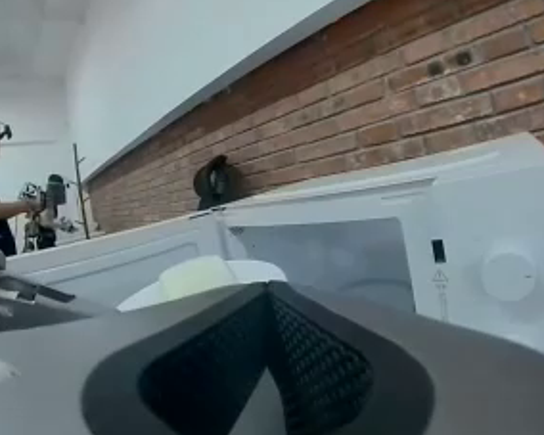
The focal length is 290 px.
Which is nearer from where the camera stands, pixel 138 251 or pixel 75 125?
pixel 138 251

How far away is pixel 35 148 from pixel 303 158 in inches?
173.92

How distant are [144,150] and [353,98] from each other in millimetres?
1646

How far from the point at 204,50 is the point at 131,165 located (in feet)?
5.015

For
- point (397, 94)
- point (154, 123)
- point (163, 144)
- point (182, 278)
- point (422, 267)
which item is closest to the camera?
point (182, 278)

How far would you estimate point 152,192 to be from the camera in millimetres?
1982

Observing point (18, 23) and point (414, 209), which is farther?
point (18, 23)

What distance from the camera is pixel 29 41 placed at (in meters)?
2.499

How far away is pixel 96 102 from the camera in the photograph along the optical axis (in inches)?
89.81

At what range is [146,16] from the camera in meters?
1.282

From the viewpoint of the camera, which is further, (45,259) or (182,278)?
(45,259)

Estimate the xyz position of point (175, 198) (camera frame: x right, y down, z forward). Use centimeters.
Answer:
(-58.7, -10.3, 172.2)

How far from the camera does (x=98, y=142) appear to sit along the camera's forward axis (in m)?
2.416

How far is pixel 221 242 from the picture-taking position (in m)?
0.471

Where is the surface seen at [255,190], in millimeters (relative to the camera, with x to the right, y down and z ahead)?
(-66, -106, 1168)

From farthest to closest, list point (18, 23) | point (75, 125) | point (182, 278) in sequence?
point (75, 125) → point (18, 23) → point (182, 278)

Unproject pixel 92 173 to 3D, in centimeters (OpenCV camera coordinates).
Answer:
(-193.8, -39.8, 283.4)

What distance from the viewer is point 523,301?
7.14 inches

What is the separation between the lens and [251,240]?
0.514m

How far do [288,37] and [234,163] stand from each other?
0.606 m

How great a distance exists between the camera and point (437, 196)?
222 millimetres

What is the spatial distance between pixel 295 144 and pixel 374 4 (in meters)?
0.508

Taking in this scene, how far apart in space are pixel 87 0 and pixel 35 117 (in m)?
2.203
